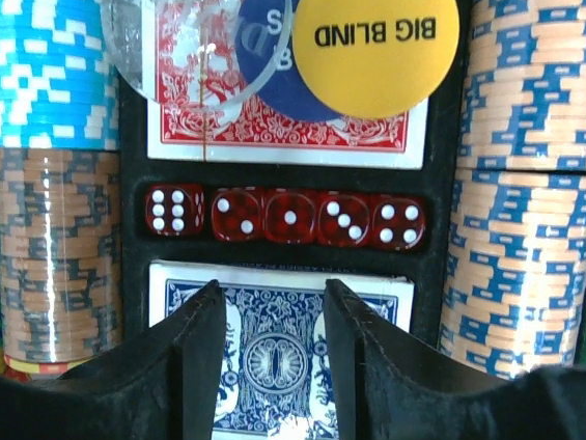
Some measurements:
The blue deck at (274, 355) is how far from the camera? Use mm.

approximately 153 mm

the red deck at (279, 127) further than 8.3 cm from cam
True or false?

true

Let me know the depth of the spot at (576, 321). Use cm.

approximately 13.1 cm

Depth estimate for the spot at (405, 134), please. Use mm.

approximately 141 mm

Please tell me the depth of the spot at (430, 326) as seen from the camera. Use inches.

approximately 5.9 in

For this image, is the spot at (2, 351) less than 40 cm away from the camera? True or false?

true

